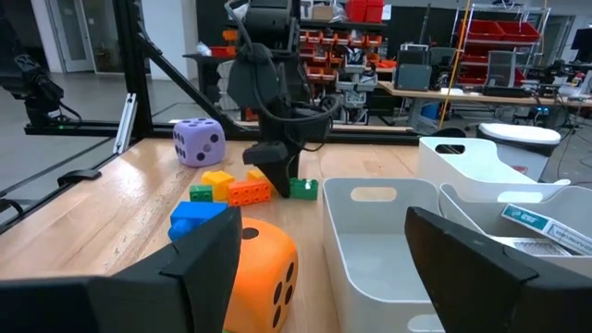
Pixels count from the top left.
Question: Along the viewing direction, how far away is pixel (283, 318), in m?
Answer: About 0.256 m.

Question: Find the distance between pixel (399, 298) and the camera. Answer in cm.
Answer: About 29.6 cm.

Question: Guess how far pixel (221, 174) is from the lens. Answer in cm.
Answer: About 45.5 cm.

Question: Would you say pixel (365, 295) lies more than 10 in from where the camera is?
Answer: No.

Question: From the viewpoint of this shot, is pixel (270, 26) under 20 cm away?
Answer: No.

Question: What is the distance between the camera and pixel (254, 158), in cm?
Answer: About 40.9 cm.

